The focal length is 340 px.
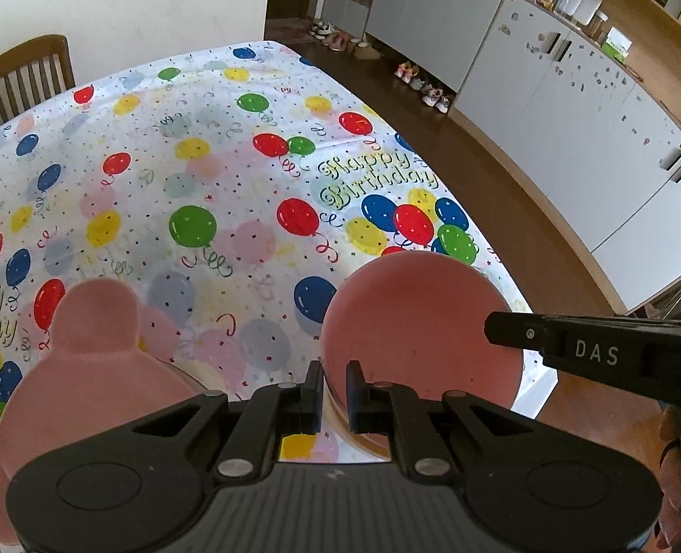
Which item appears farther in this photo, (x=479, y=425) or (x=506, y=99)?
(x=506, y=99)

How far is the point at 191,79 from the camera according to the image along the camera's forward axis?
1.419 ft

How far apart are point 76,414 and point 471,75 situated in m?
2.234

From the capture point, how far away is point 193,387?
0.190 meters

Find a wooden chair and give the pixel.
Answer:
(23, 79)

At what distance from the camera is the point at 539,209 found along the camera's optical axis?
5.567 ft

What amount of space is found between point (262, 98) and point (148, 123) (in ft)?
0.548

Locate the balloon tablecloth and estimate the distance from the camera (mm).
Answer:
(203, 170), 340 mm

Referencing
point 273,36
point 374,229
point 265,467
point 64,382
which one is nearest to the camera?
point 265,467

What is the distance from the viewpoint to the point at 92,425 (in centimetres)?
16.5

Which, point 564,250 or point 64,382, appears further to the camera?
point 564,250

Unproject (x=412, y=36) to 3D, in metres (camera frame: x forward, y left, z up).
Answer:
(1.846, -0.502, 1.656)

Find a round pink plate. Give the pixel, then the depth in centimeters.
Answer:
[414,321], 19.1 centimeters

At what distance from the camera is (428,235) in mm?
356

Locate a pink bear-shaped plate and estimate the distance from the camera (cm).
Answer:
(91, 376), 17.5 cm

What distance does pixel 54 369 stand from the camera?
0.161 m

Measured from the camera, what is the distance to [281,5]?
225.6 centimetres

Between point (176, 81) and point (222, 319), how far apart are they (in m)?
0.419

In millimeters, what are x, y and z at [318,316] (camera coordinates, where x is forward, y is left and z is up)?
(284, 19, -34)

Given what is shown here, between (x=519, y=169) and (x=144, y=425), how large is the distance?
2.093 metres

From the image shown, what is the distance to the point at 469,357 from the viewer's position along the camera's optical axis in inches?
7.27
